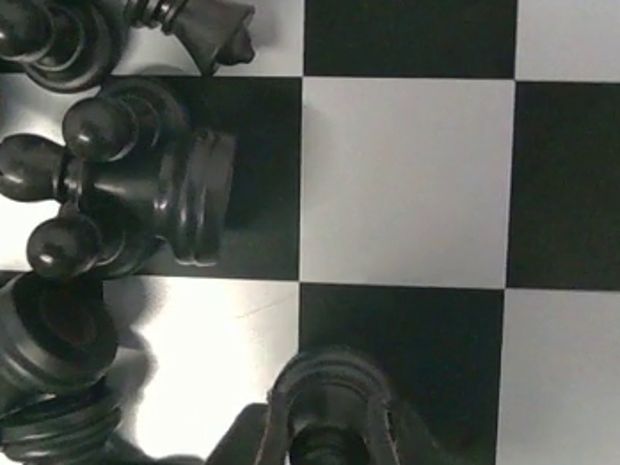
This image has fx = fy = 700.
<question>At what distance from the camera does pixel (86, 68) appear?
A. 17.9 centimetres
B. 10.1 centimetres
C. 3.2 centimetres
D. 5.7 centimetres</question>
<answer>B</answer>
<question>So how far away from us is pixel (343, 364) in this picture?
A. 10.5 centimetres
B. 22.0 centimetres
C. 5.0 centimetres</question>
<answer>A</answer>
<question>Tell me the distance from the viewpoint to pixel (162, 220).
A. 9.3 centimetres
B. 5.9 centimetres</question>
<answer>A</answer>
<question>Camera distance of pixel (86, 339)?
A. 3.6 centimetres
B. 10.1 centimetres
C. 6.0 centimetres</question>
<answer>B</answer>
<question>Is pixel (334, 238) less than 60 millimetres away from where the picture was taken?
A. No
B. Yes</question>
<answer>A</answer>
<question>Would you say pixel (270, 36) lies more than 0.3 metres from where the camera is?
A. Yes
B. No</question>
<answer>B</answer>
